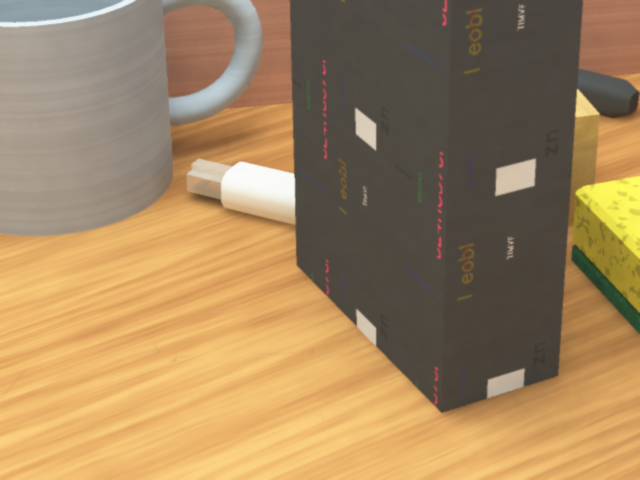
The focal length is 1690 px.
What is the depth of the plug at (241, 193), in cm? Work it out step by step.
True span ≈ 1.7 cm
Endpoints: (237, 210), (249, 164)
Span in the image = √((249 − 237)² + (210 − 164)²) = 48 px
Depth = focal length × true span ÷ span in the image = 1690 × 1.7 ÷ 48 = 59.9 cm
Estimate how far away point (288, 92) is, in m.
0.65
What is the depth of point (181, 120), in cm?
60.1
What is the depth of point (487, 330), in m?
0.47
